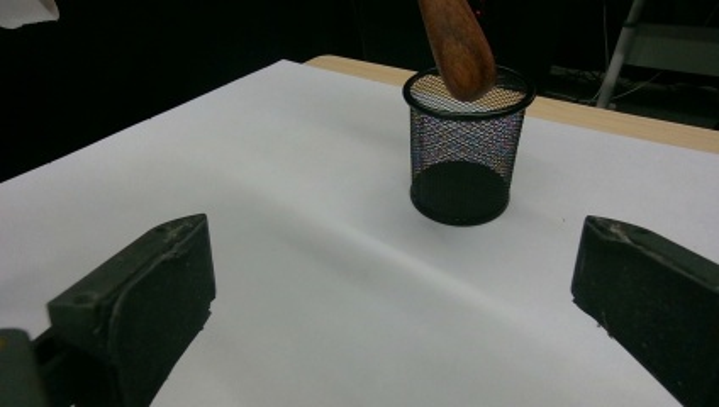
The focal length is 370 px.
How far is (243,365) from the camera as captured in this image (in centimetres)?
22.1

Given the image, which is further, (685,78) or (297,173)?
(685,78)

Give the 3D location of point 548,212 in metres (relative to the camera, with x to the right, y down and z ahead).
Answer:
(0.151, 0.008, 0.293)

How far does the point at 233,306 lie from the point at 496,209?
0.685ft

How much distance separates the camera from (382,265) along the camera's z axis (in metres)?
0.269

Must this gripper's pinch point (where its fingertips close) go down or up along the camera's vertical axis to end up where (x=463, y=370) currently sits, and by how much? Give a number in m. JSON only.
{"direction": "down", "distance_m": 0.087}

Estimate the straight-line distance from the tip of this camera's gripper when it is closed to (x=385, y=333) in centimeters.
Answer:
13.8

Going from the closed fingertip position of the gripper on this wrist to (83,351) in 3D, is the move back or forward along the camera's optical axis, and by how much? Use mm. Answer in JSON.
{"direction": "back", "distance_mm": 60}

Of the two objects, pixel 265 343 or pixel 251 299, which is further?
pixel 251 299

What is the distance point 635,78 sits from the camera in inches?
64.47

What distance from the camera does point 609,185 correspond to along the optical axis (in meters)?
0.309

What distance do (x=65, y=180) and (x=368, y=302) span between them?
379mm

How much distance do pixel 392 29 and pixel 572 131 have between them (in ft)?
3.794

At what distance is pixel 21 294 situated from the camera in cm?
28.3

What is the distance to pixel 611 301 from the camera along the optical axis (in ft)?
0.251

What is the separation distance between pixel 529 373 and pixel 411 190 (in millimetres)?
166

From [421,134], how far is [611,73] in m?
1.534

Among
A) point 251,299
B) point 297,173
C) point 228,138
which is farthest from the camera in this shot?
point 228,138

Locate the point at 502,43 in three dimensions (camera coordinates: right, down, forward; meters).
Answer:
(0.689, -0.765, 1.754)

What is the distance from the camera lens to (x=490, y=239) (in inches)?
10.93

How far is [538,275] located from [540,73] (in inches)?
63.93

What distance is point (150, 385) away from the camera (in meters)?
0.062

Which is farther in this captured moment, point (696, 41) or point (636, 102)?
point (636, 102)

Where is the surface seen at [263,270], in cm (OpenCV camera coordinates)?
(-7.1, 5.1, 27.7)

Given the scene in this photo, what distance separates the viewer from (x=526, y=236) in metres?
0.276

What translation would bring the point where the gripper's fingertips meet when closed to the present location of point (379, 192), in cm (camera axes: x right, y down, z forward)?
(1.0, -1.6, 22.3)

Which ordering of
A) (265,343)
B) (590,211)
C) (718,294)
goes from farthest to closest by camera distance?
(590,211) > (265,343) > (718,294)
